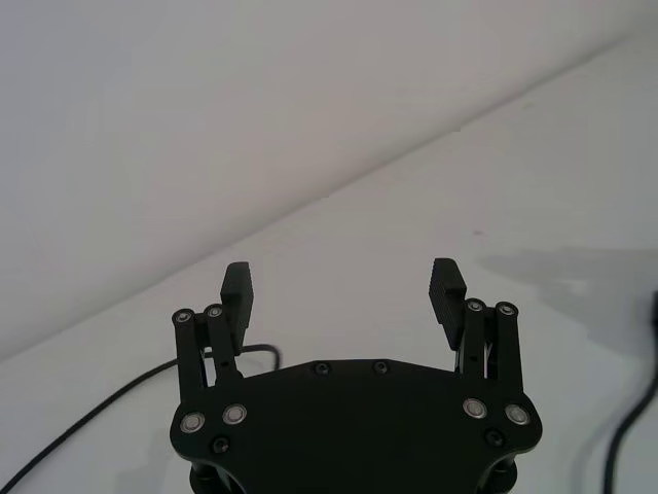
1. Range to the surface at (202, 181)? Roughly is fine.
Roughly 0.42 m.
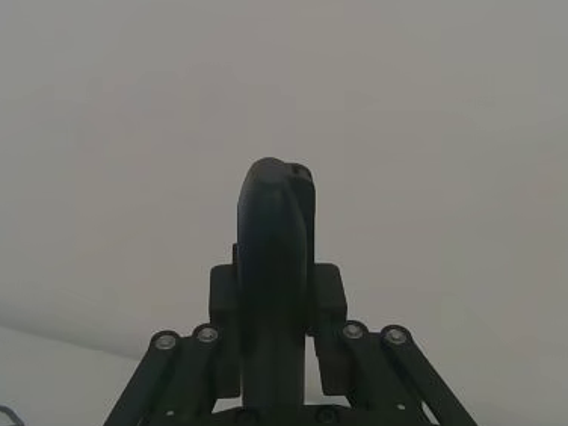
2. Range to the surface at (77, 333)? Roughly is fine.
Roughly 0.62 m.
